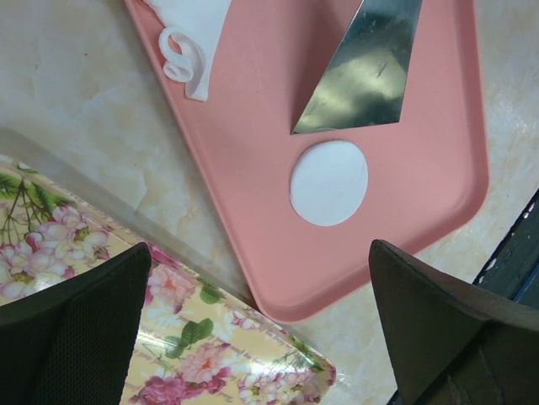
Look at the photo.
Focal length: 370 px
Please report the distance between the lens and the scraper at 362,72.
about 22 centimetres
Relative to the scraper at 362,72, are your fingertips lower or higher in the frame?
lower
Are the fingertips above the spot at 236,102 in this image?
no
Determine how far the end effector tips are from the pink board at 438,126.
about 21 centimetres
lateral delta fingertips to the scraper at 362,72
right: 6 centimetres
